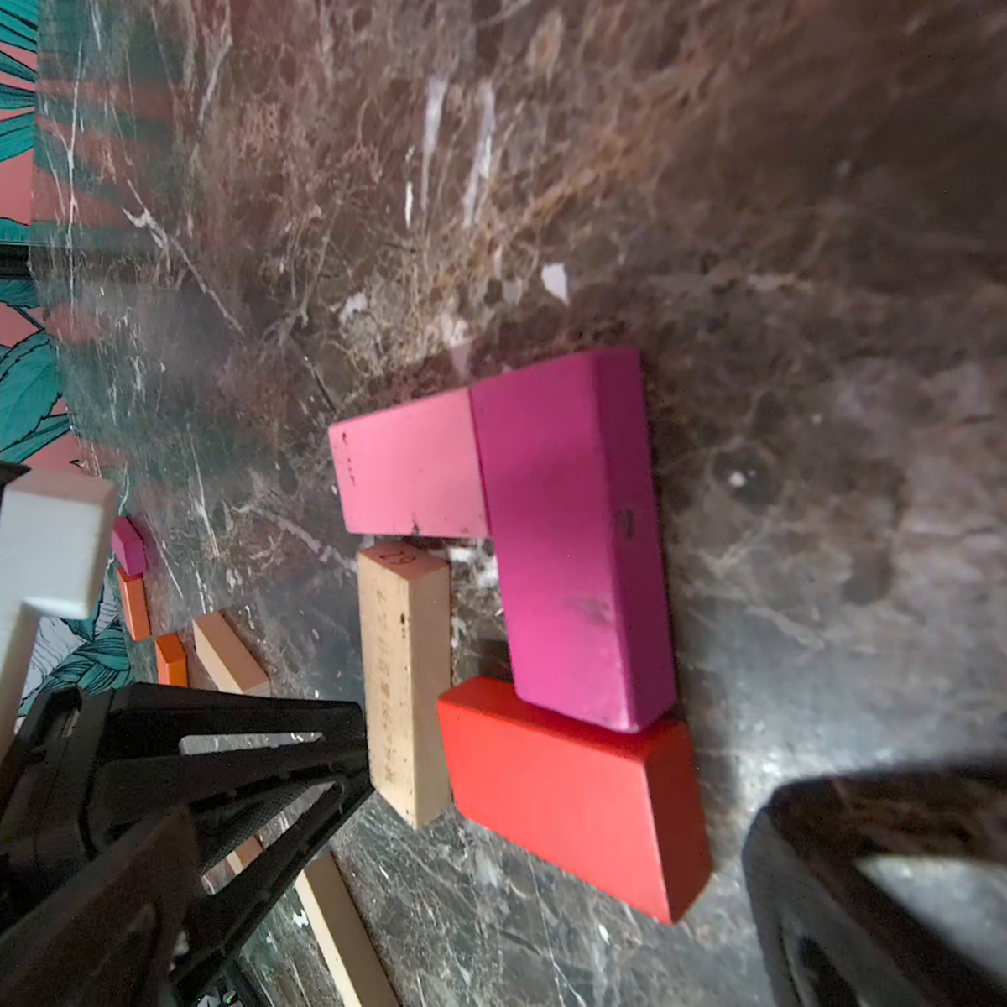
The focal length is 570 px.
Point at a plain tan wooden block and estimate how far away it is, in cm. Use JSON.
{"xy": [401, 575], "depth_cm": 14.3}
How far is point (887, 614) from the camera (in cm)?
7.7
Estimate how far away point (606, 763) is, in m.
0.10
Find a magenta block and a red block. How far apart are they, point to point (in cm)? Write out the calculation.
Magenta block: pixel (564, 431), depth ≈ 9.3 cm
Red block: pixel (592, 795), depth ≈ 10.5 cm
Difference in the image plane ≈ 6.2 cm
Depth difference = 10.5 - 9.3 = 1.2 cm
Distance = sqrt(difference in the image plane^2 + depth difference^2) = sqrt(6.2^2 + 1.2^2) = 6.3 cm
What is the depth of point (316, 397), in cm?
18.9
